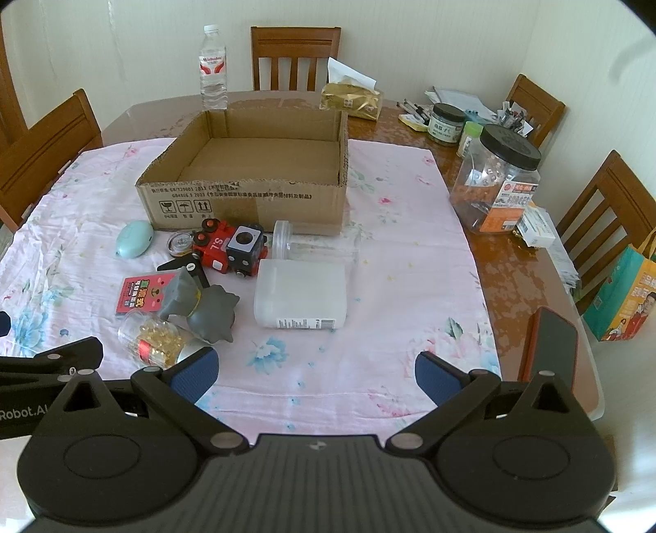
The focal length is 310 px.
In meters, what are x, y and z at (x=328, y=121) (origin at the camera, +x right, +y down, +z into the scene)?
(0.016, -0.274, 0.473)

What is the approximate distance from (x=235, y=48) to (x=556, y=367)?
1.54 meters

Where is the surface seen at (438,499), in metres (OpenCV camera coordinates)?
(0.020, 0.036, 0.038)

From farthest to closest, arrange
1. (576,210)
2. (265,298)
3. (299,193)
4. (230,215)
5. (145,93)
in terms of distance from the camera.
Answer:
(145,93), (576,210), (230,215), (299,193), (265,298)

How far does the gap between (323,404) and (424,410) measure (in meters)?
0.09

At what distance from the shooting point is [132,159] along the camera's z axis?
471 millimetres

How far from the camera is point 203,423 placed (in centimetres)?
6.1

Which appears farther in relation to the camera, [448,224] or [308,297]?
[448,224]

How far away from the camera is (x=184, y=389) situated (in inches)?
3.85

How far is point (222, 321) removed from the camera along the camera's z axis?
26.9cm

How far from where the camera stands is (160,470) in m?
0.04

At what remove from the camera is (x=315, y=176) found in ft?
1.37

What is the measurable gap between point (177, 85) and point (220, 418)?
60.98 inches

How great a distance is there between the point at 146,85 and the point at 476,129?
151.5 centimetres

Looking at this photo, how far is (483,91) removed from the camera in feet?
3.80

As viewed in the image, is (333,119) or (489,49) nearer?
(333,119)

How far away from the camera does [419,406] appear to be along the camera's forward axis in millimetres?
251

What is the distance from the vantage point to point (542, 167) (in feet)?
3.35

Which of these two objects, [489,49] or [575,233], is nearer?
[575,233]

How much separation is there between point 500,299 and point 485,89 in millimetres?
1428

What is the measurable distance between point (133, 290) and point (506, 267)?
0.47 meters

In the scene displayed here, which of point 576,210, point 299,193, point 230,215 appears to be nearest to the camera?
point 299,193

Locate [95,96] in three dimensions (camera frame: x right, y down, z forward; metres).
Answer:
(-1.229, -1.018, 1.098)
